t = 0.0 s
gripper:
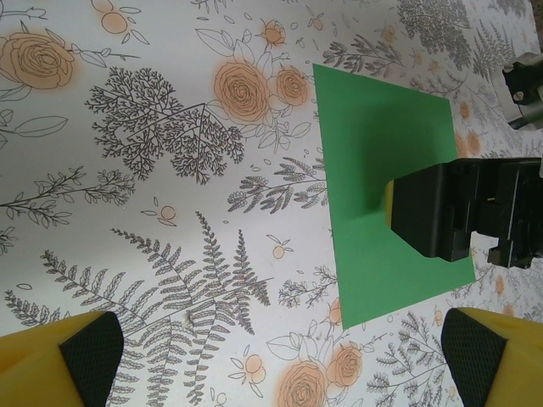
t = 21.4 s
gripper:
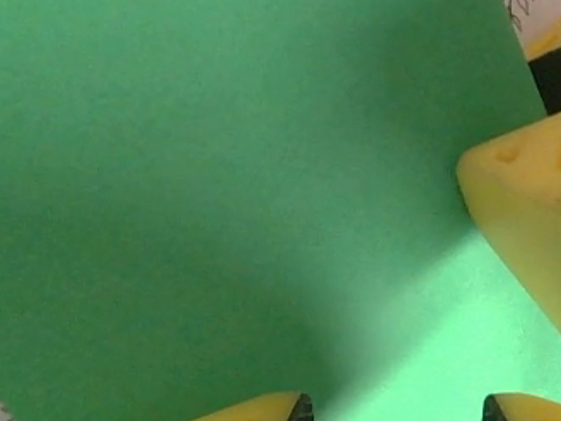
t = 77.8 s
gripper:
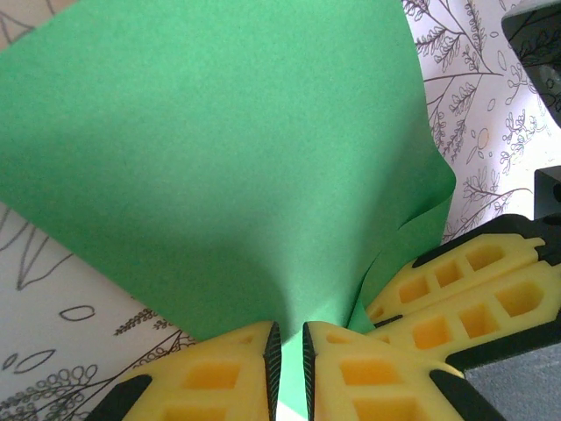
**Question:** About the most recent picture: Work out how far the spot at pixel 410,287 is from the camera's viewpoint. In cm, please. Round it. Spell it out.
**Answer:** twelve centimetres

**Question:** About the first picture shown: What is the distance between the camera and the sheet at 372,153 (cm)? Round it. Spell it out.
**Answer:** twenty-seven centimetres

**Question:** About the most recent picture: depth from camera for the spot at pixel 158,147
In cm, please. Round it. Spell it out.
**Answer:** six centimetres

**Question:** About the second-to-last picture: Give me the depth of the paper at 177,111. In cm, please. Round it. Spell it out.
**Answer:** ten centimetres

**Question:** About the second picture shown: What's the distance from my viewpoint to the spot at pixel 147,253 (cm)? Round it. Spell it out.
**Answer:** ten centimetres

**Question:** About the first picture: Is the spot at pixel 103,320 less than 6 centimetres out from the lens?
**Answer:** no

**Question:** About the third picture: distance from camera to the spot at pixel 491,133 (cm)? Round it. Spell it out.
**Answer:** fifteen centimetres

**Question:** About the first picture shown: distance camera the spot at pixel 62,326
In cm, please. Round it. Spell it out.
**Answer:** eight centimetres

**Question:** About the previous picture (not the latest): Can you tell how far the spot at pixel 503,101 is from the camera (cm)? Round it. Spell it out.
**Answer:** twelve centimetres

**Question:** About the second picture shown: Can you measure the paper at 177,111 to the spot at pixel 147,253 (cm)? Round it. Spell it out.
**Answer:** two centimetres

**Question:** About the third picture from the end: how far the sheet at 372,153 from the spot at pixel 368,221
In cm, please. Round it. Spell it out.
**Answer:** six centimetres

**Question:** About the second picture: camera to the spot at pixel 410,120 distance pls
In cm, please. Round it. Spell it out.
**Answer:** eleven centimetres

